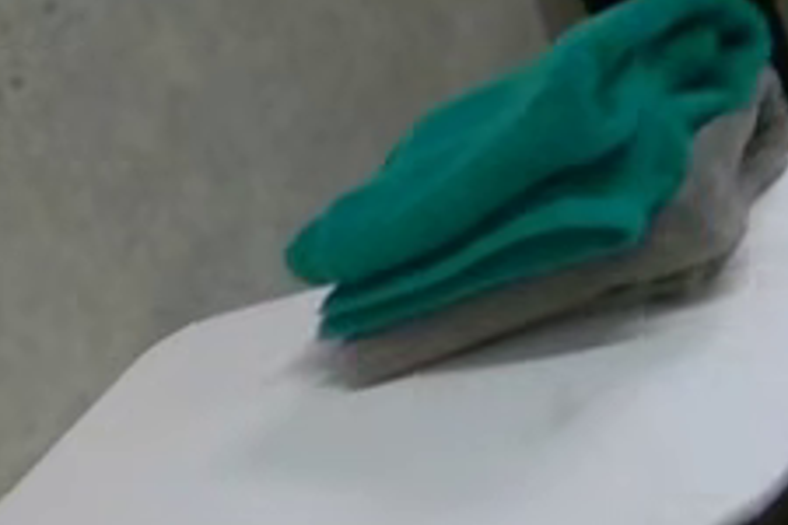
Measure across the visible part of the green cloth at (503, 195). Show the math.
True size ~ 24.8 cm
Edges: (328, 300), (767, 39)
Size in pixels = sqrt((767 - 328)**2 + (300 - 39)**2) = 511 px
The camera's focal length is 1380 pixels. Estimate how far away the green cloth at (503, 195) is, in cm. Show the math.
Depth = focal length * true size / size in pixels = 1380 * 24.8 / 511 = 67.0 cm
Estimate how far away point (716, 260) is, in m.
0.631
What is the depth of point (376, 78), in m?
1.346
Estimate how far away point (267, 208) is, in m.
1.148
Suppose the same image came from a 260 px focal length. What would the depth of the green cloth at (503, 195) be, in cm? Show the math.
Depth = focal length * true size / size in pixels = 260 * 24.8 / 511 = 12.6 cm
